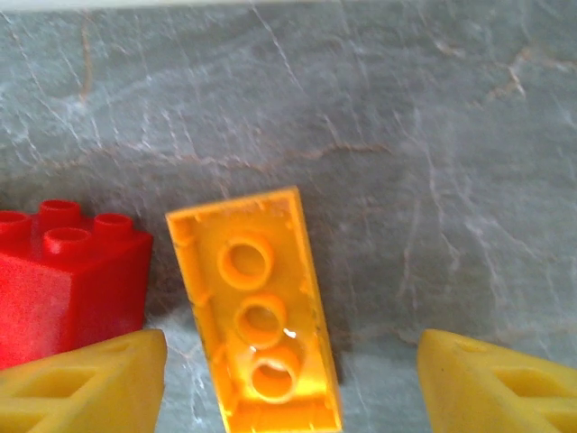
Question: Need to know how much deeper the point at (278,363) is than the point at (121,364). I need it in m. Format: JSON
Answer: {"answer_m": 0.020}

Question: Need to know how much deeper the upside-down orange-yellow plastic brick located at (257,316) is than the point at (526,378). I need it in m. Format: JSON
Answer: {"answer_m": 0.020}

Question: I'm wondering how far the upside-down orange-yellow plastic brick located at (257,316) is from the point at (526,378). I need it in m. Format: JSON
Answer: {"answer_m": 0.061}

